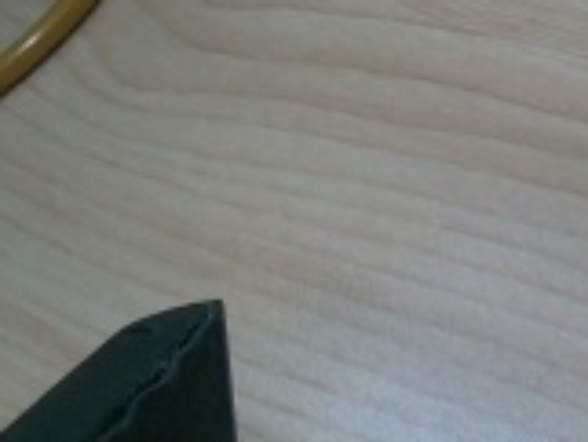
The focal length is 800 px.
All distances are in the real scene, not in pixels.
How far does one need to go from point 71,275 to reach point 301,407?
50 millimetres

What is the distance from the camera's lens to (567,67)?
139 millimetres

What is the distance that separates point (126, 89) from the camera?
0.17 meters

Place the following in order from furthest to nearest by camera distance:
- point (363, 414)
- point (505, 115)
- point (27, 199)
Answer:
point (27, 199)
point (505, 115)
point (363, 414)

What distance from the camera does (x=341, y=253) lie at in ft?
0.43

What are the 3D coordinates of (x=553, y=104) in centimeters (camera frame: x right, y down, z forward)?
(4.5, -2.1, 13.5)

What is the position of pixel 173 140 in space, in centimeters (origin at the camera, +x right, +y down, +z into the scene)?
(-2.1, -1.5, 15.7)

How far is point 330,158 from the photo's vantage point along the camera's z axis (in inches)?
5.65

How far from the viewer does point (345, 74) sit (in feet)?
0.50

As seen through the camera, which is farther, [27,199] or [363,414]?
[27,199]

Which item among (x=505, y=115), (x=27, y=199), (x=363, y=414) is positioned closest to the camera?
(x=363, y=414)

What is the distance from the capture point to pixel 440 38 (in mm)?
152

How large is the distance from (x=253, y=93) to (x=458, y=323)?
0.06m

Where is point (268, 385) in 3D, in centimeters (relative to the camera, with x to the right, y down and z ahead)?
(-0.4, 2.5, 12.4)

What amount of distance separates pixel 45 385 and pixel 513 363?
0.07m

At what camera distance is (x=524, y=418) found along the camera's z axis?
10.7 cm

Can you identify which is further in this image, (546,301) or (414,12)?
(414,12)

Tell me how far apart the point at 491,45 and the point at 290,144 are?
0.136 feet

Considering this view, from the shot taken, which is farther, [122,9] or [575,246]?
[122,9]

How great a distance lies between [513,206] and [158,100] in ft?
0.24

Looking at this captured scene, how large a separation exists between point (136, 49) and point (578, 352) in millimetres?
109

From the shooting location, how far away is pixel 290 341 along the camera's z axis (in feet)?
0.41

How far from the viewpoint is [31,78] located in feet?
0.58
